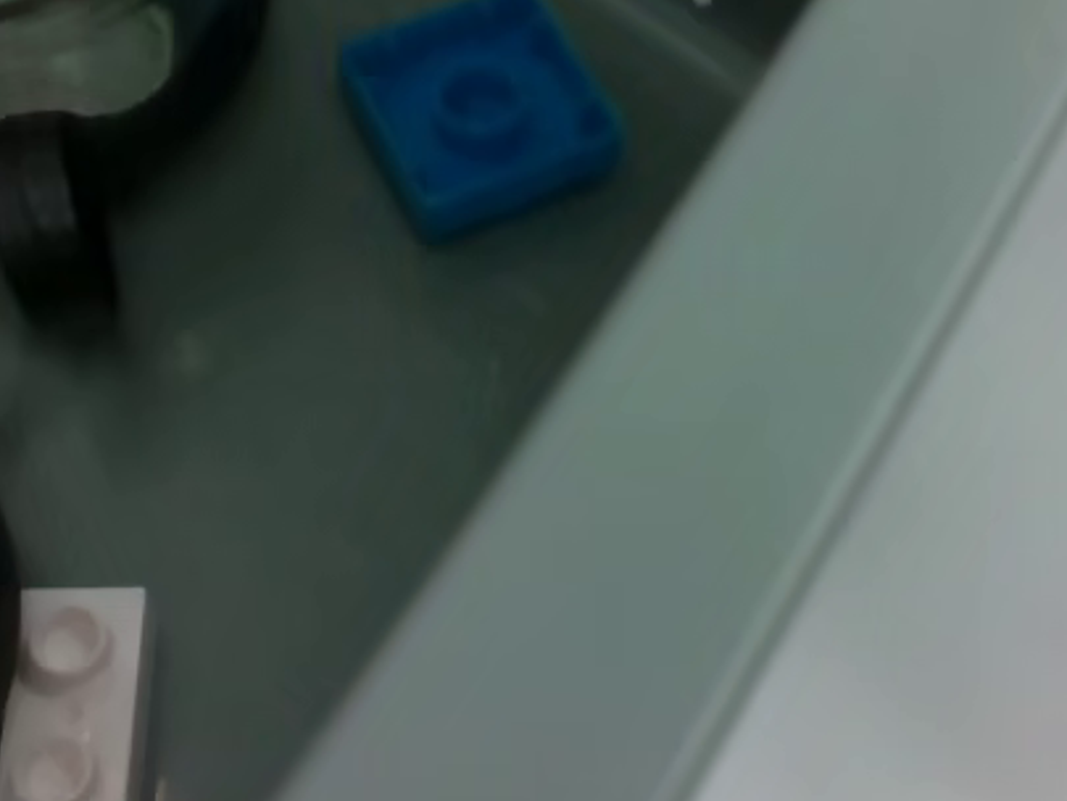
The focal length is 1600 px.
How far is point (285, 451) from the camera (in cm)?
22.1
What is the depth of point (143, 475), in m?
0.219
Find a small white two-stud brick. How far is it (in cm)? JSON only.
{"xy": [72, 723], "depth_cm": 19.3}
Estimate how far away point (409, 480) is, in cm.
21.9
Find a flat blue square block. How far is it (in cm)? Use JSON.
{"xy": [478, 104], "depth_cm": 23.7}
